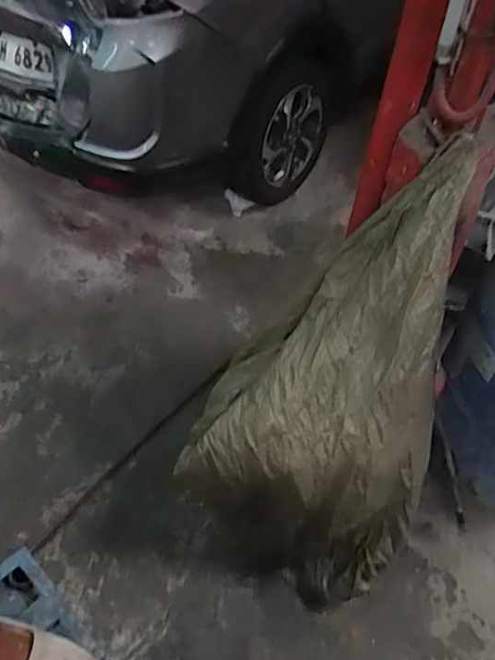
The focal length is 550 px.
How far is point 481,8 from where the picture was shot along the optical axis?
2.944 feet

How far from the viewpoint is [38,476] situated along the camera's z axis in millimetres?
1650

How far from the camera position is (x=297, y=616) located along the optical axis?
1.380 meters

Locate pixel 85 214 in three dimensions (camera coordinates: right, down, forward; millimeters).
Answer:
(-707, -504, 2431)

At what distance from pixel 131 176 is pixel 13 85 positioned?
2.227 ft

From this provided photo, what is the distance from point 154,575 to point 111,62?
1.478 meters

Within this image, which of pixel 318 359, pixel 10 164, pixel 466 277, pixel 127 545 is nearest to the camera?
pixel 318 359

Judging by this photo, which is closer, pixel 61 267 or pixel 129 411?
pixel 129 411

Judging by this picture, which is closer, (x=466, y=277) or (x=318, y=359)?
(x=318, y=359)

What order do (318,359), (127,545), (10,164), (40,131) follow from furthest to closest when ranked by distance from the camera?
(10,164), (40,131), (127,545), (318,359)

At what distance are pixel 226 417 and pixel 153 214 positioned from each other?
1.381 metres

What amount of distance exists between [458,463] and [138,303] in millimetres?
1300

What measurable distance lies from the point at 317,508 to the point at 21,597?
609 mm

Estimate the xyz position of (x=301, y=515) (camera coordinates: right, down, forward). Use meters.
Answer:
(0.121, 0.418, 1.237)

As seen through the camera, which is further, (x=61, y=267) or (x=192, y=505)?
(x=61, y=267)

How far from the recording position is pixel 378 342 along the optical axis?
3.595 feet

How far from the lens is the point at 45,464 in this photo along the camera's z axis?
1.671m

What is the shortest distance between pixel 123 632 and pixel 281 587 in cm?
41.6

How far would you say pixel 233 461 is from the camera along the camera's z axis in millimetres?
1166

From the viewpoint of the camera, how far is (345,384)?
3.634 feet

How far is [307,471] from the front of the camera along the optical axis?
117.2 cm

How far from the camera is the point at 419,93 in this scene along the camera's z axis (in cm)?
115.2

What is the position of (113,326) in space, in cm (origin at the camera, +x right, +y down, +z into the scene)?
(-49.7, -1.4, 205.8)
